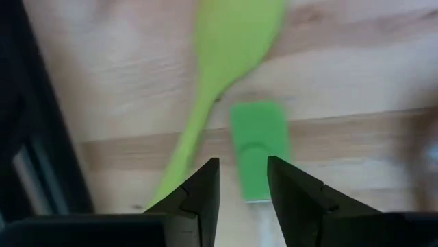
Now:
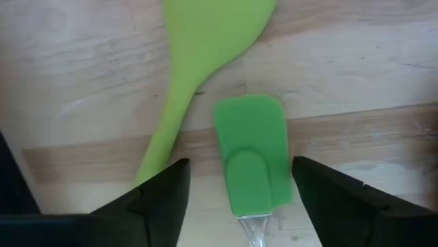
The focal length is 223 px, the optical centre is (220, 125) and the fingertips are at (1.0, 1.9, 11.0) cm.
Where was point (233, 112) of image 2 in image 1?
[245, 114]
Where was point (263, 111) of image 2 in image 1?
[269, 113]
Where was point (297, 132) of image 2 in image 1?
[296, 131]
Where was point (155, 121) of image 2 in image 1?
[184, 121]
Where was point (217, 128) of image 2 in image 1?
[232, 127]
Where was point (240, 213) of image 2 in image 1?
[248, 198]
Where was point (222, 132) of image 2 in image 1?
[236, 130]
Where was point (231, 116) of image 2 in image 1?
[244, 117]
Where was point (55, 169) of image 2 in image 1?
[105, 159]
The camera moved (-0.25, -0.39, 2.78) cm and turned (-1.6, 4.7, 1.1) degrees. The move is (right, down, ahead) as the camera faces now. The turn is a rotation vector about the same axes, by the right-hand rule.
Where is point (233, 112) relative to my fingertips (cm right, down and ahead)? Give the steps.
In image 1: (245, 114)
Lens distortion: small
Without the rotation = (245, 114) rotated by (1.6, -4.7, -1.1) degrees = (226, 108)
Shift in x = 226 - 233 = -7 px, too small to triangulate
Depth by eye: about 9.7 cm
Right of the camera = (x - centre x) * depth / focal length = (233 - 220) * 9.7 / 223 = 0.6 cm
Down from the camera = (y - centre y) * depth / focal length = (112 - 125) * 9.7 / 223 = -0.6 cm
From the fingertips = (right, down, depth) - fingertips = (0.6, -0.6, 9.7) - (1.0, 1.9, 11.0) = (-0.4, -2.5, -1.3) cm
Would the fingertips close on that exact spot? no
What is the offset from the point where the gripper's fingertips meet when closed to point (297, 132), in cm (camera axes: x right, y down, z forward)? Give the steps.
In image 1: (296, 131)
Lens distortion: small
Without the rotation = (296, 131) rotated by (1.6, -4.7, -1.1) degrees = (276, 123)
Shift in x = 276 - 297 = -21 px
Pixels from centre = 276 - 220 = 56 px
Depth = (focal length * move right - pixels from centre * move ahead) / shift = (223 * (-0.25) - 56 * 2.78) / (-21) = (-55.75 - 155.68) / (-21) = -211.43 / (-21) = 10.1 cm
Right of the camera = (x - centre x) * depth / focal length = (297 - 220) * 10.1 / 223 = 3.5 cm
Down from the camera = (y - centre y) * depth / focal length = (132 - 125) * 10.1 / 223 = 0.3 cm
From the fingertips = (right, down, depth) - fingertips = (3.5, 0.3, 10.1) - (1.0, 1.9, 11.0) = (2.5, -1.6, -0.9) cm
Would the fingertips close on that exact spot? no
